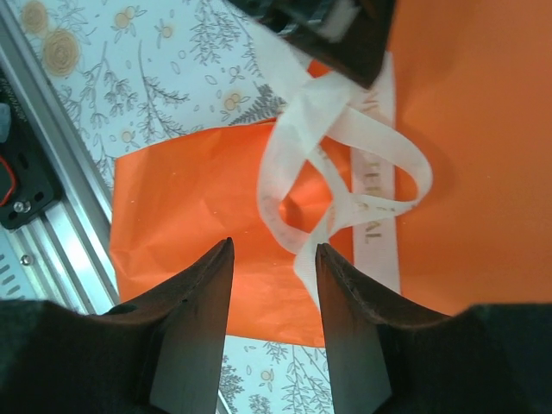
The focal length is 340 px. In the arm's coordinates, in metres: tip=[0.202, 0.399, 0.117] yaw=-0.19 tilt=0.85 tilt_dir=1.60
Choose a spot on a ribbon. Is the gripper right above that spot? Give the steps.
Ribbon: at (377, 216)
Where the gripper would land: (299, 232)
Error right in the picture ≈ 0.046 m
Error up in the picture ≈ 0.010 m
Picture right, in the arm's axes = (cos(yaw), sin(yaw)) = (cos(-0.19), sin(-0.19)) = (0.982, -0.189)
Picture up, in the arm's axes = (-sin(yaw), cos(yaw)) = (0.189, 0.982)
Move = error right × picture right + error up × picture up = 0.046 × (0.982, -0.189) + 0.010 × (0.189, 0.982) = (0.047, 0.001) m
New position = tip + move = (0.202, 0.399) + (0.047, 0.001) = (0.249, 0.400) m
Distance to move = √(0.047² + 0.001²) = 0.047 m
Lined up (within 0.02 m)? 0.047 ≥ 0.02, so no
